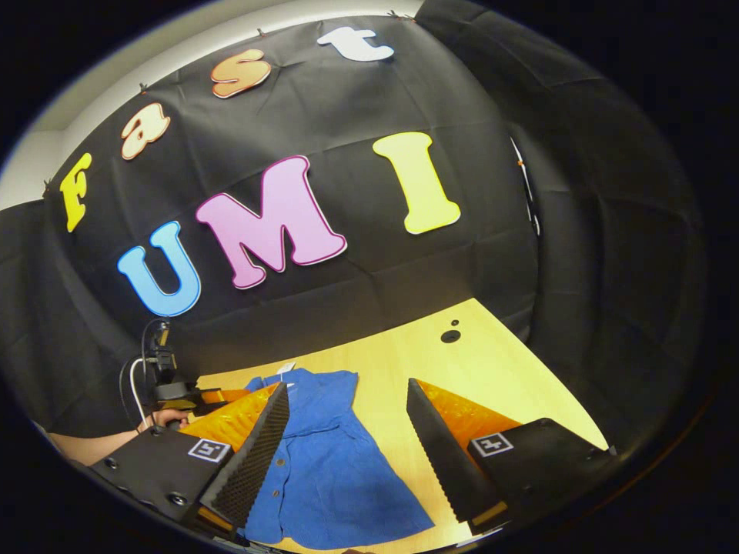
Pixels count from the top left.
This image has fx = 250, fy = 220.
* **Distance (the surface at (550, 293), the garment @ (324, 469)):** 86.4 cm
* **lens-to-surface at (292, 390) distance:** 60.4 cm
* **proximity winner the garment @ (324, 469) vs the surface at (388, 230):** The garment @ (324, 469)
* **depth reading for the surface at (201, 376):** 79.8 cm
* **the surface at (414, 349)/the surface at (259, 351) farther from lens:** The surface at (259, 351)
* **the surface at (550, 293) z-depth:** 68.3 cm
